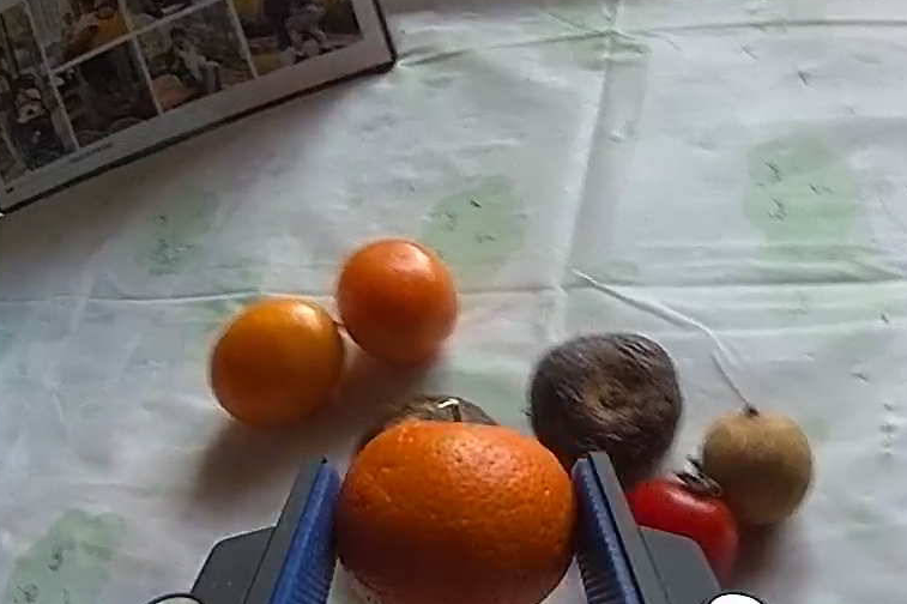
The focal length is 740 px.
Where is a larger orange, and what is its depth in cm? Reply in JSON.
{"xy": [452, 520], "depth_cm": 10.1}
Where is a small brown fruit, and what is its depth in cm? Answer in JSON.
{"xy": [751, 455], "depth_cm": 14.9}
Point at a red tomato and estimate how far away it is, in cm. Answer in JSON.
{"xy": [672, 503], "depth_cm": 14.4}
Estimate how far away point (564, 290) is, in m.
0.234
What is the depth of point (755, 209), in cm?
23.7
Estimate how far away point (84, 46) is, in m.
0.397
